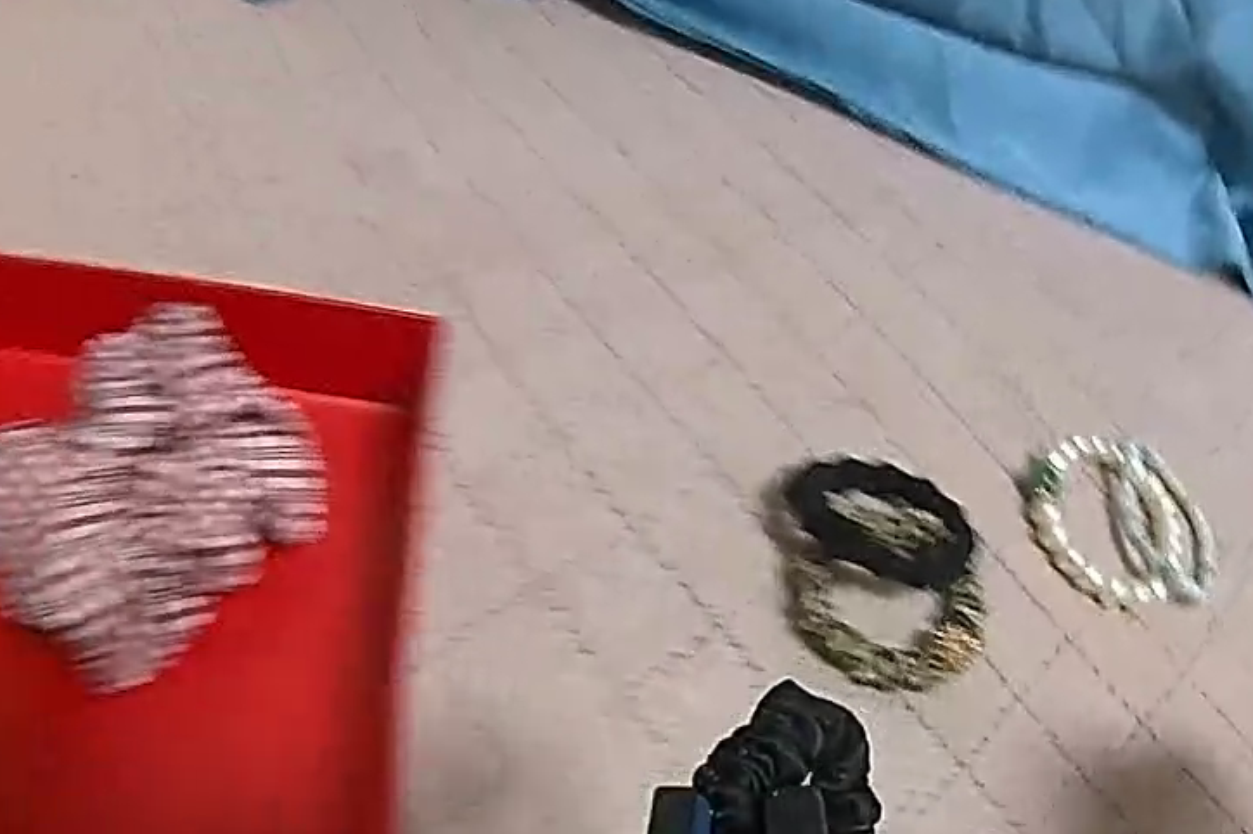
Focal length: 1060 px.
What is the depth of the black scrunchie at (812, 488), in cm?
30.7
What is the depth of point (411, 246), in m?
0.32
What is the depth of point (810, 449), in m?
0.32
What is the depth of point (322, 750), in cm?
21.1
